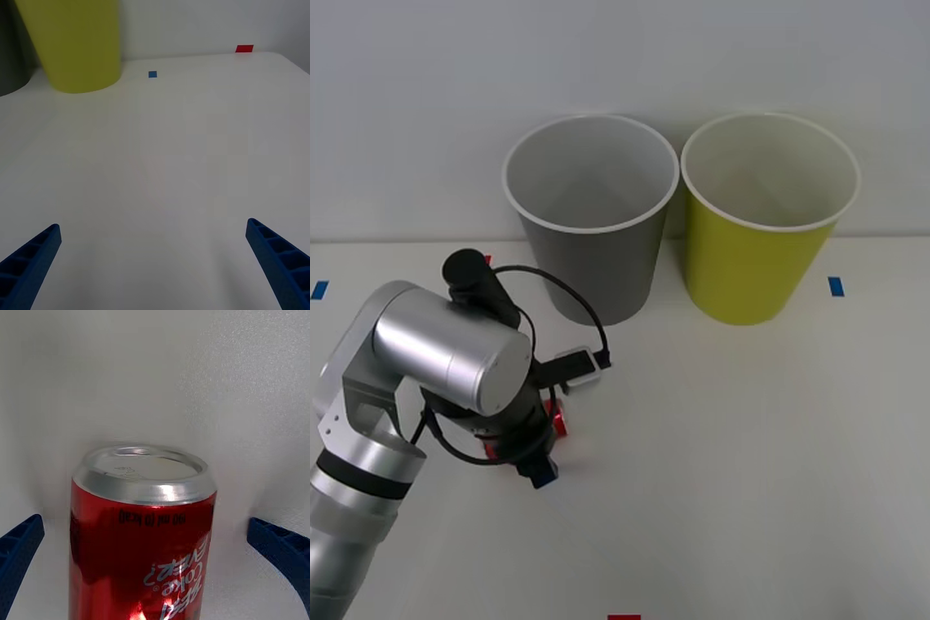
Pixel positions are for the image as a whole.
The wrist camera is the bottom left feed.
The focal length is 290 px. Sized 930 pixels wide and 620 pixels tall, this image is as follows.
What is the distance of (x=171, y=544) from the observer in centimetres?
9.0

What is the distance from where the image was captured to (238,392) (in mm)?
123

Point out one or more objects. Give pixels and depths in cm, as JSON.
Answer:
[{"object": "can", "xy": [141, 569], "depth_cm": 9.1}]

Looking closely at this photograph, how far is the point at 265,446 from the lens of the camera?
129 millimetres

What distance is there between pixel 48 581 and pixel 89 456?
73mm

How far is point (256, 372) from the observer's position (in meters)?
0.120

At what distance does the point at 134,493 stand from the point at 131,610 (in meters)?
0.038

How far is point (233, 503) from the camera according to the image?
5.44 inches

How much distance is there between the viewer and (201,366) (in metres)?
0.120

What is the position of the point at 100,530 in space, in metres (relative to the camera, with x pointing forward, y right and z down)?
(0.090, -0.017, 0.019)

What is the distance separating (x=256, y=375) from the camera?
12.0 centimetres

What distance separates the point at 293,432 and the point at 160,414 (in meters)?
0.058

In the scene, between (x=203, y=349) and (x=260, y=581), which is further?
(x=260, y=581)

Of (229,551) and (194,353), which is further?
(229,551)

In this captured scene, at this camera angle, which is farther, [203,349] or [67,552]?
[67,552]

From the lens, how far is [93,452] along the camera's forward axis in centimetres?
13.4

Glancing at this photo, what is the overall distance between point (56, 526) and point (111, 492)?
73mm

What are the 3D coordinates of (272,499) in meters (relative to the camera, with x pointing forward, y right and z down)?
(0.137, 0.054, 0.016)
